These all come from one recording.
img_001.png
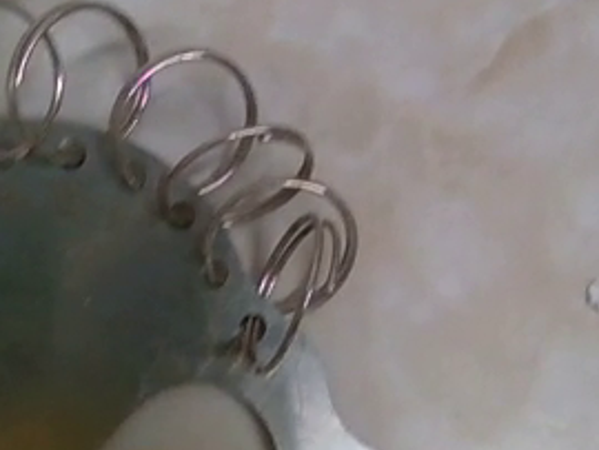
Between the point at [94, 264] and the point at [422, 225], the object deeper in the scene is the point at [422, 225].
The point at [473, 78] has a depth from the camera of 6.0 in.
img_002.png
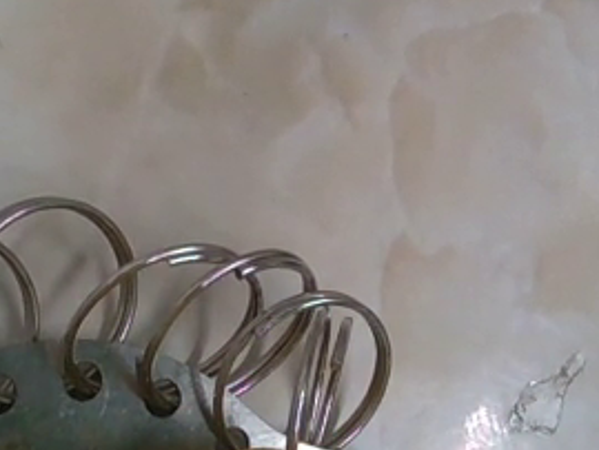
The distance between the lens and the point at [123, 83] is 4.4 in.
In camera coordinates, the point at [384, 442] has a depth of 4.4 in.
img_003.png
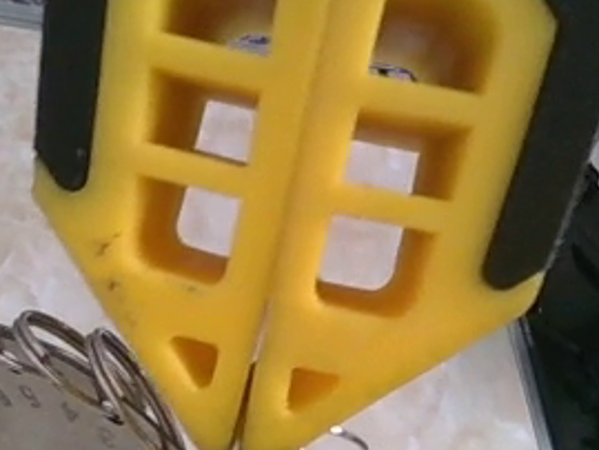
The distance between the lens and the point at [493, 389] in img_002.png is 4.8 in.
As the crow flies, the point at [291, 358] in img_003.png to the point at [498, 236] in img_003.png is 1.0 in.
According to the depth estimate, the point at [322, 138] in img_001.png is 5.5 in from the camera.
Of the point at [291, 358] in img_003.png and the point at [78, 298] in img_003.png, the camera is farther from the point at [78, 298] in img_003.png.
